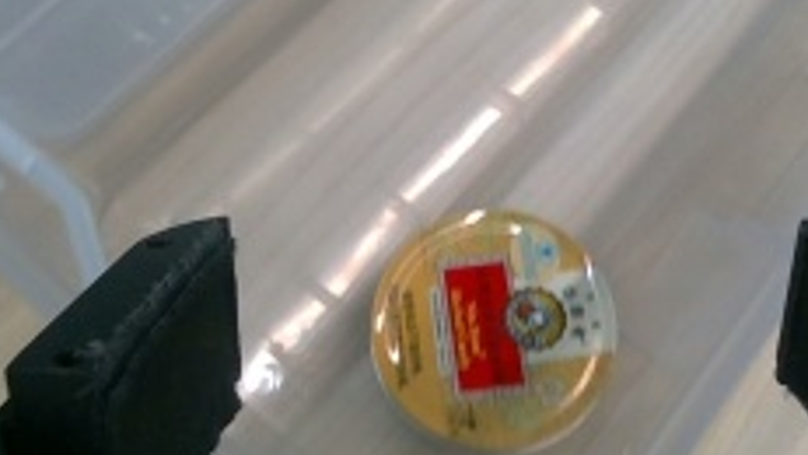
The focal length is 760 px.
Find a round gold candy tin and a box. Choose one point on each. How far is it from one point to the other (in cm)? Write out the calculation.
Round gold candy tin: pixel (491, 306), depth ≈ 21.5 cm
Box: pixel (334, 19), depth ≈ 28.7 cm
Gap in the image plane ≈ 11.4 cm
Depth gap = 28.7 - 21.5 = 7.2 cm
Straight-line distance = sqrt(gap in the image plane^2 + depth gap^2) = sqrt(11.4^2 + 7.2^2) = 13.5 cm
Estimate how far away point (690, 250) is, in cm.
25.0
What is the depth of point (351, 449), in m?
0.226
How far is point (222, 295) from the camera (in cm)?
8.9
